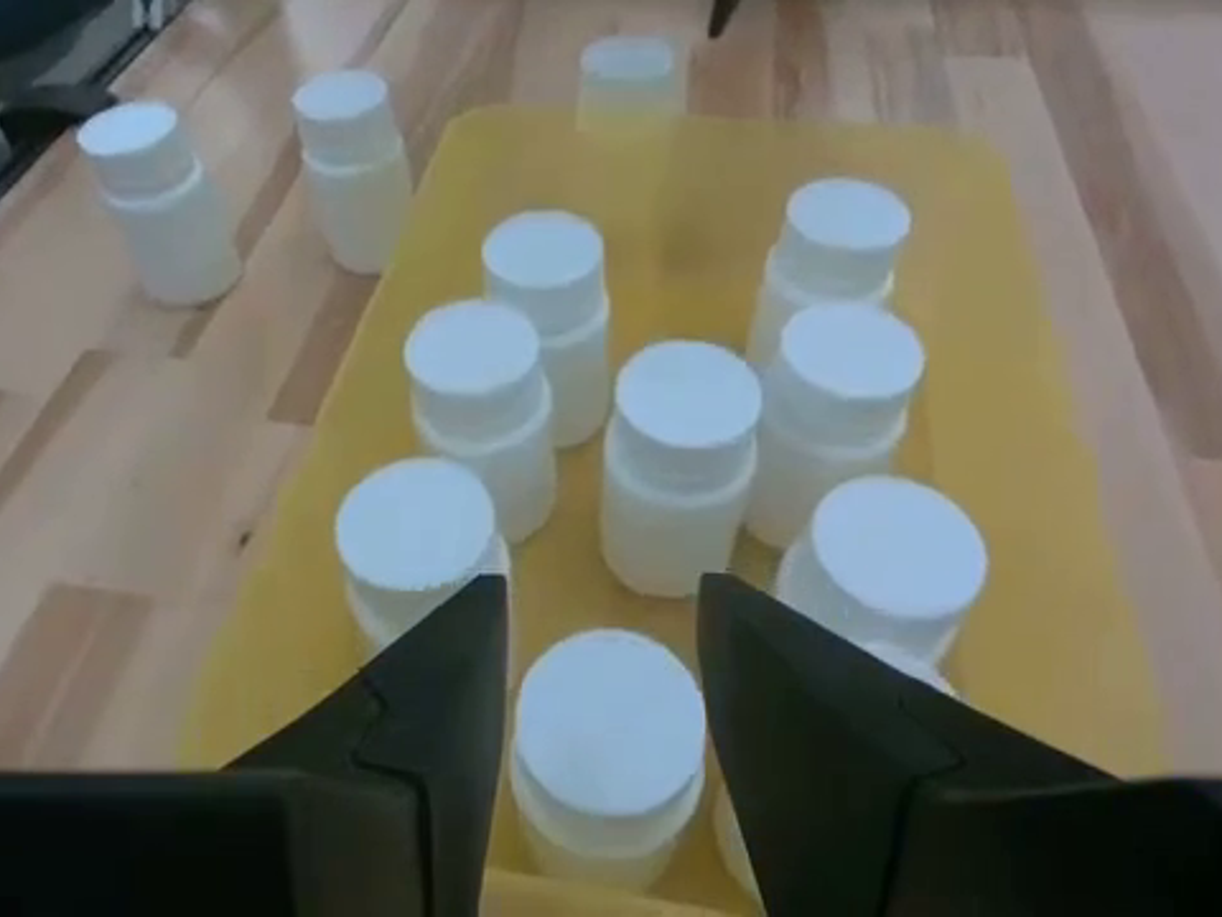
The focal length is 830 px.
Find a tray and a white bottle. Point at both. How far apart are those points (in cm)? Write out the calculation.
Tray: pixel (683, 187), depth ≈ 30.8 cm
White bottle: pixel (156, 189), depth ≈ 30.1 cm
Offset across the image ≈ 19.4 cm
Depth offset = 30.8 - 30.1 = 0.7 cm
Total distance = sqrt(offset across the image^2 + depth offset^2) = sqrt(19.4^2 + 0.7^2) = 19.4 cm
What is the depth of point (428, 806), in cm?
6.1
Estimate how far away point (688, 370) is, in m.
0.206
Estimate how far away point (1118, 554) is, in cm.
24.9
